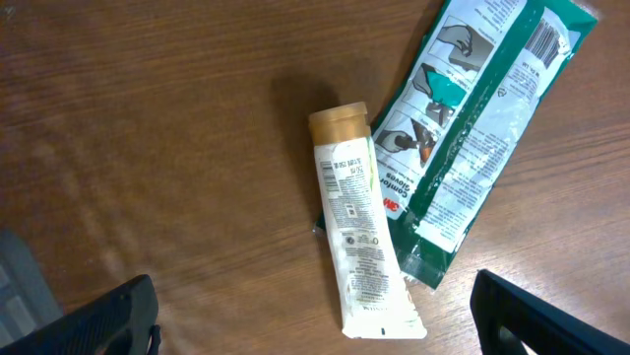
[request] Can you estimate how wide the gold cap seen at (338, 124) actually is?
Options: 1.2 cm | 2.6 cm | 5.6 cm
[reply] 2.6 cm
